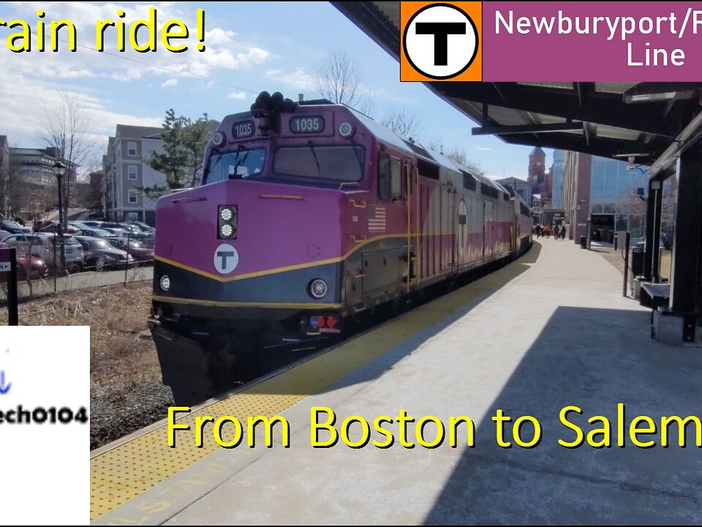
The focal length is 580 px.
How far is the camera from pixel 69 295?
14948 mm

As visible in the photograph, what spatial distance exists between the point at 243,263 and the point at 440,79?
9.58 ft

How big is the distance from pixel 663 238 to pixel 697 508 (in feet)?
112

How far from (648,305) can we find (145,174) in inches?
2220

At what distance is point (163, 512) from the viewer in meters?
3.27

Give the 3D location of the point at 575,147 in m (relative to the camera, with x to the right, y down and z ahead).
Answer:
(4.36, -2.26, 11.30)

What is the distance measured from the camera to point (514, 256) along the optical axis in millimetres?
24401

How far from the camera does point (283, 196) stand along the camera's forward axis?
6.50 meters

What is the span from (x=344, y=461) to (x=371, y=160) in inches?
169

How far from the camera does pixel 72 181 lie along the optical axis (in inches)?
1765

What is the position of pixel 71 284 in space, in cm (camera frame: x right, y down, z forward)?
(-791, 59, 1656)

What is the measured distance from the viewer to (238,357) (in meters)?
6.85

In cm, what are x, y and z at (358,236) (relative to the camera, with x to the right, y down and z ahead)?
(9, -32, 687)

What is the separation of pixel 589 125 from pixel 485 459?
676 cm

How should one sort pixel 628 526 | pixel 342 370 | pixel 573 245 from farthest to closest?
pixel 573 245
pixel 342 370
pixel 628 526

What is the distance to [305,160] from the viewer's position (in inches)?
296

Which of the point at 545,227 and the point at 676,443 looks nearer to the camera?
the point at 676,443

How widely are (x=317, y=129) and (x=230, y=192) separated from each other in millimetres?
1597

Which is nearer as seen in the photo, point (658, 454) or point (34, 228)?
point (658, 454)

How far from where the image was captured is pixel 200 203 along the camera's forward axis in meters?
6.74

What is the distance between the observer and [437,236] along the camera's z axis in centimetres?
1077

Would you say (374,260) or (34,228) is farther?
(34,228)

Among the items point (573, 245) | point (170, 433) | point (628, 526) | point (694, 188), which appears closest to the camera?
point (628, 526)
